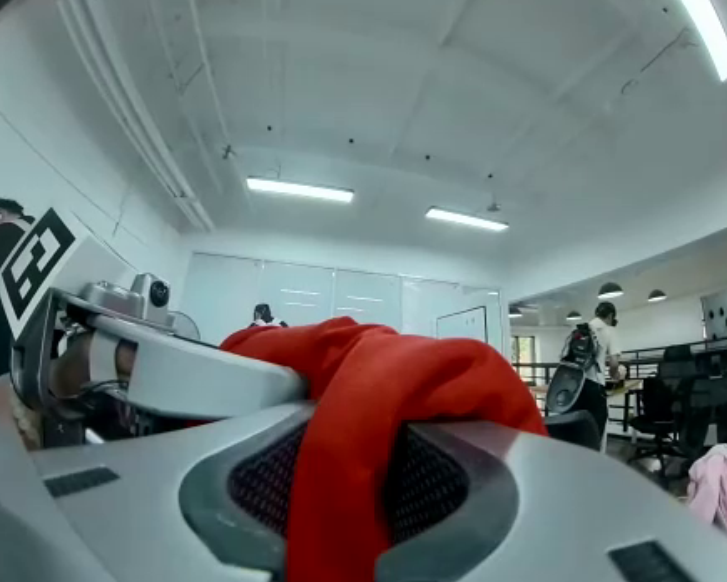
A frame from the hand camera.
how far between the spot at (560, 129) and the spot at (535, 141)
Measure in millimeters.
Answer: 383 mm.
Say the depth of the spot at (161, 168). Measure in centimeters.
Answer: 205.8 cm.
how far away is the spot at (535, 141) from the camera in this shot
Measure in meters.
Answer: 2.784 m.
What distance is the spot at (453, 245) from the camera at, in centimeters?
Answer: 471.4 cm.
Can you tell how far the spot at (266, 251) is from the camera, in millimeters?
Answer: 3827 mm.
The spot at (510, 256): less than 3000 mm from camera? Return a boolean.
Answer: False
